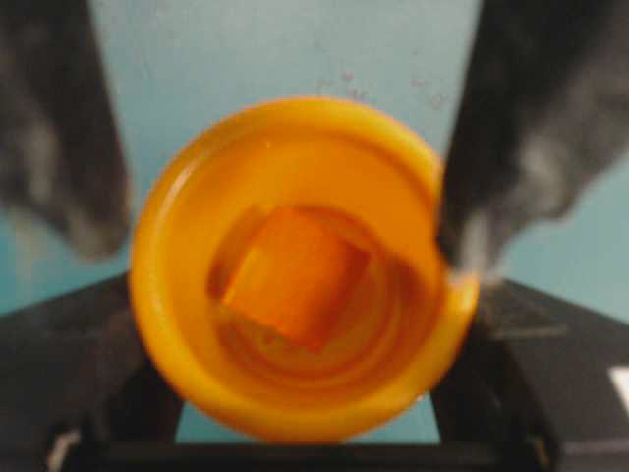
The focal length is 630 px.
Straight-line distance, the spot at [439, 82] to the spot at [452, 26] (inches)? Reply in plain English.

roughly 0.9 inches

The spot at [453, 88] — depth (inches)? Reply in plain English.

Looks like 8.9 inches.

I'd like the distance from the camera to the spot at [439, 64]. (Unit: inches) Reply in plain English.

Estimated at 9.0 inches.

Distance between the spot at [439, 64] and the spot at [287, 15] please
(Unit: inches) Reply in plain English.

I'd say 2.3 inches.

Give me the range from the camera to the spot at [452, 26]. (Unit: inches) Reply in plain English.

Roughly 9.1 inches.

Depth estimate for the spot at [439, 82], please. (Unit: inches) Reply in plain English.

Roughly 8.9 inches.

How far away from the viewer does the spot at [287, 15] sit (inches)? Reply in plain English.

The camera is 9.2 inches from the spot at [287, 15].

